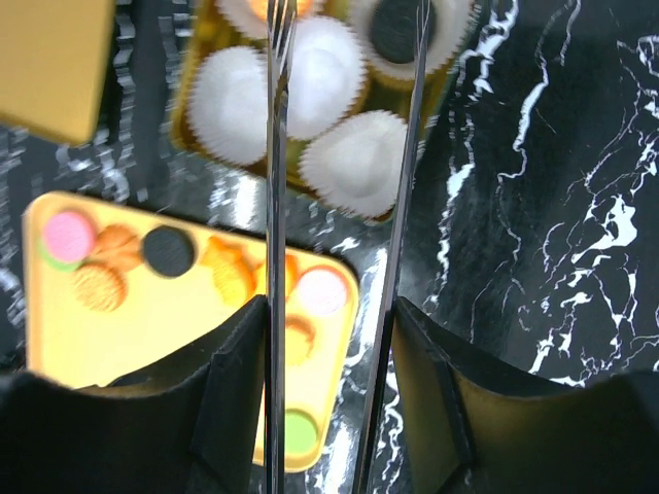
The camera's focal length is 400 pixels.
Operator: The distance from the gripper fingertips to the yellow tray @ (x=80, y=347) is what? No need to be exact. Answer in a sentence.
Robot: I'd put it at 363 mm.
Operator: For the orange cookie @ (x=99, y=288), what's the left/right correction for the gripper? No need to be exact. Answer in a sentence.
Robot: My estimate is 212 mm to the left.
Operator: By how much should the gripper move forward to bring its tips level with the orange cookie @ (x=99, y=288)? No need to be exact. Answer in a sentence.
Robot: It's 130 mm.
